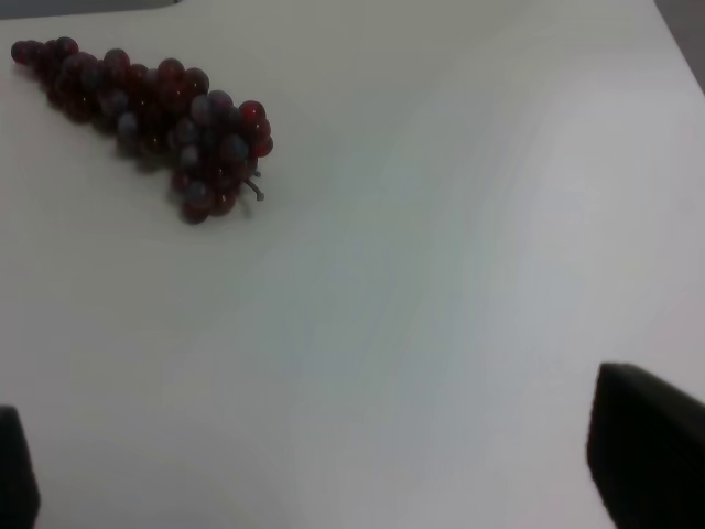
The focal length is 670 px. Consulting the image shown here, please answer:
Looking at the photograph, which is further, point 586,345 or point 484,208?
point 484,208

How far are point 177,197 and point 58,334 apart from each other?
0.124m

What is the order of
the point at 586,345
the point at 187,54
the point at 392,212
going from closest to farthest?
the point at 586,345 < the point at 392,212 < the point at 187,54

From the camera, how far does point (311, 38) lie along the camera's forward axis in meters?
0.585

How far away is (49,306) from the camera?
1.424 ft

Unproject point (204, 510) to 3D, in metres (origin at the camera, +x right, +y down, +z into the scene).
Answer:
(-0.083, 0.124, 0.363)

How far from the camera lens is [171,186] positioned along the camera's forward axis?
1.607 feet

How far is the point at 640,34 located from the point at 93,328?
0.496 m

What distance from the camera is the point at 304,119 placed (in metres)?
0.530

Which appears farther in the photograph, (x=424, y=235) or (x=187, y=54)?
(x=187, y=54)

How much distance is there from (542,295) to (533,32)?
0.886ft

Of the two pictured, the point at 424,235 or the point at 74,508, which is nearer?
the point at 74,508

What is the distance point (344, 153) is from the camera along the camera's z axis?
1.670ft

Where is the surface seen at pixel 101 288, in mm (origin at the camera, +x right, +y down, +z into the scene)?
(-167, 6, 442)

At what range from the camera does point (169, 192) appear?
0.487 meters

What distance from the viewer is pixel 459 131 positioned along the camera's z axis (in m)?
0.521

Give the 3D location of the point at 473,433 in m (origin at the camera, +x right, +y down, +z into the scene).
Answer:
(0.065, 0.088, 0.386)

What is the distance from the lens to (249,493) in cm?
36.8

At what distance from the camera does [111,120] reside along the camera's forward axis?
476 millimetres

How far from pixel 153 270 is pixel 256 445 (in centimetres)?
14.3

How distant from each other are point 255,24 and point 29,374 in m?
0.352

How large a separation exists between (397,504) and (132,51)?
1.420ft

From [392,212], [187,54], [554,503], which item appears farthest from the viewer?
[187,54]
